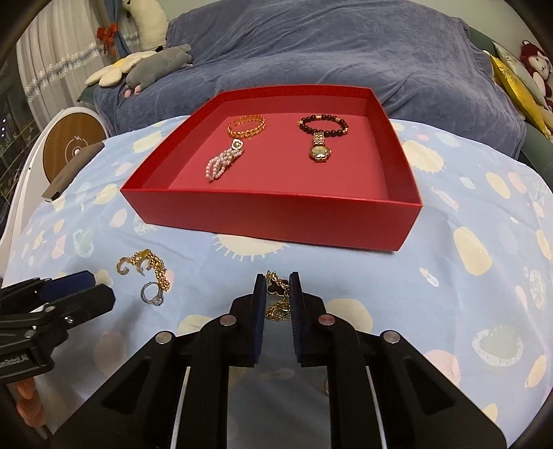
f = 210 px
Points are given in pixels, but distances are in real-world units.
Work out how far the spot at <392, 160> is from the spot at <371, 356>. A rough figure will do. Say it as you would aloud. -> sixteen centimetres
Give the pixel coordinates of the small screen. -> small screen not found
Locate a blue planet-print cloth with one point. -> <449, 276>
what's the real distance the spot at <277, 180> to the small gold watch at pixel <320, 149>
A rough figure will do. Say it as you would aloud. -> six centimetres
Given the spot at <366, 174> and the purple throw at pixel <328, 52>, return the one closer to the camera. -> the spot at <366, 174>
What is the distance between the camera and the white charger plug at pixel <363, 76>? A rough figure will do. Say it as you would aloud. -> not in the image
